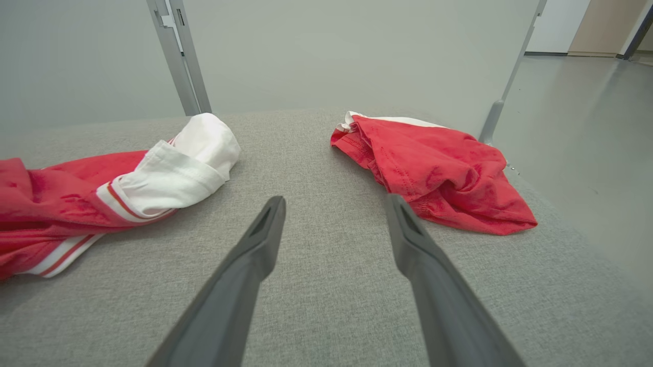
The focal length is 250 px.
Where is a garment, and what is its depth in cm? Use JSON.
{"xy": [431, 164], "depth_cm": 20.2}
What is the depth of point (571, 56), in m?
3.259
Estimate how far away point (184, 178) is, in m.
0.208
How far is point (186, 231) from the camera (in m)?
0.211
